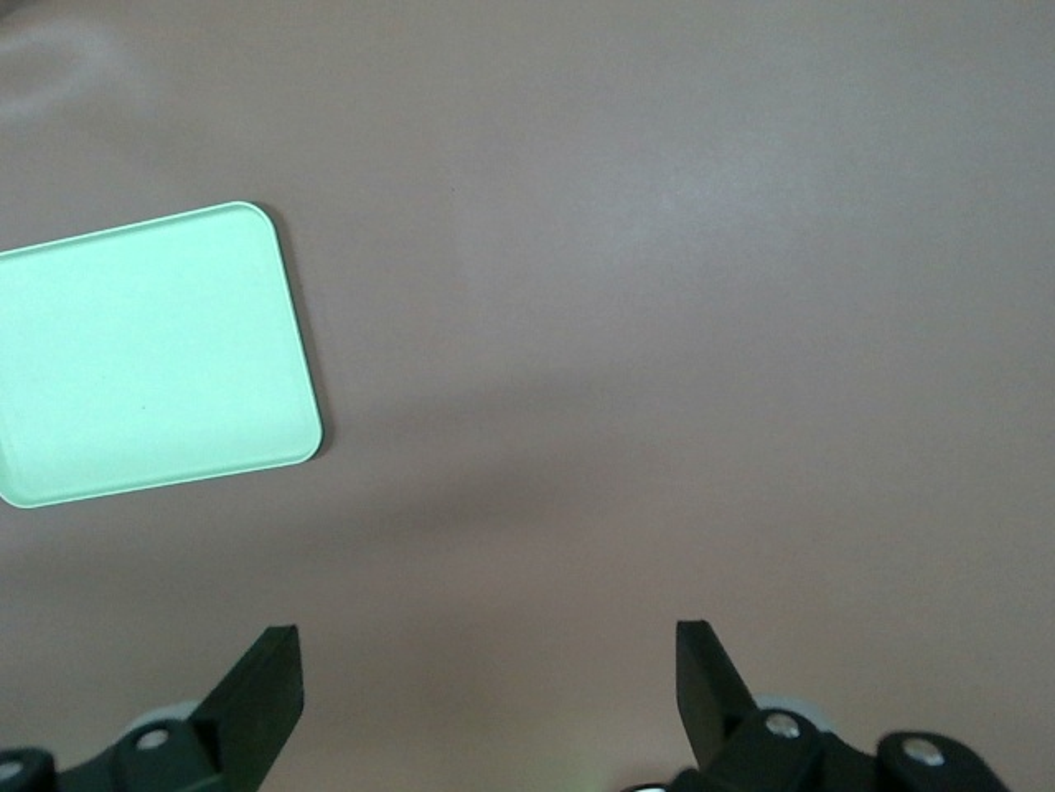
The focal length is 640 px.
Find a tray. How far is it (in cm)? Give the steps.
Location: (155, 370)
Edge pixels: (122, 227), (164, 485)
Span in the image = sqrt((164 - 122)**2 + (485 - 227)**2) = 261 px
True span ~ 26.9 cm
Depth = focal length * true span / span in the image = 640 * 26.9 / 261 = 66.0 cm
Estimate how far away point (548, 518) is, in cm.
65.3
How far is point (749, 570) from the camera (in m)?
0.643
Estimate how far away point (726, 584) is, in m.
0.648
